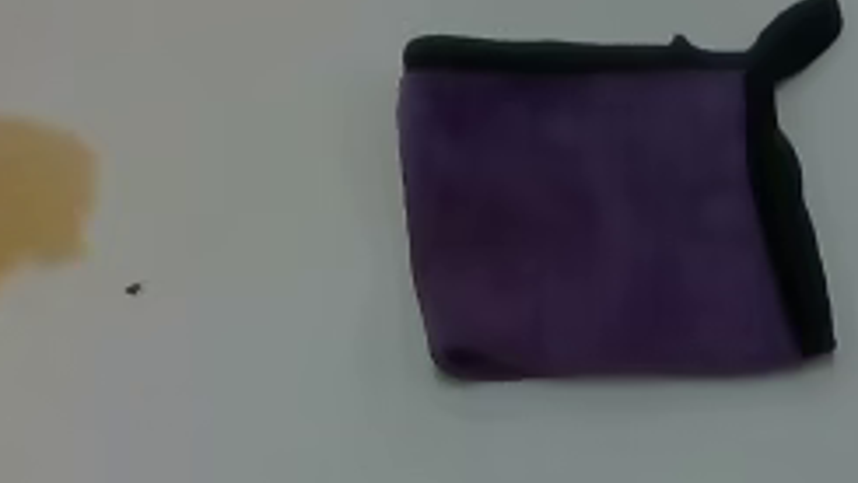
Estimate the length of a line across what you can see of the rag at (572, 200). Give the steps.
Actual span ≈ 11.0 cm
Edges: (408, 214), (799, 182)
Span in pixels = sqrt((799 - 408)^2 + (214 - 182)^2) = 392 px
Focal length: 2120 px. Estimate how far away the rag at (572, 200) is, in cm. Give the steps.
Distance from the camera = focal length * actual span / span in pixels = 2120 * 11.0 / 392 = 59.5 cm
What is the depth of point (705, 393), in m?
0.577
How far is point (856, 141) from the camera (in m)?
0.626
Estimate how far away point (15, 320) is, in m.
0.587
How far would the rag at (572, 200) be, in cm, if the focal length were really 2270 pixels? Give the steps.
Distance from the camera = focal length * actual span / span in pixels = 2270 * 11.0 / 392 = 63.7 cm
